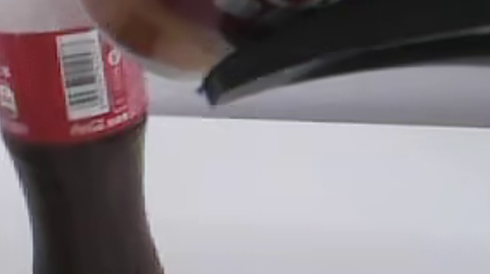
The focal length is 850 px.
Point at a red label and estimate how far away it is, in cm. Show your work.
Location: (69, 88)
Edge pixels: (65, 31), (65, 143)
Apparent span = 143 - 31 = 112 px
Real span ≈ 4.2 cm
Distance from the camera = focal length × real span / apparent span = 850 × 4.2 / 112 = 31.9 cm
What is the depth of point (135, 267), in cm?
37.1
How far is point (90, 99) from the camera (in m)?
0.32
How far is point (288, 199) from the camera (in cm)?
51.1
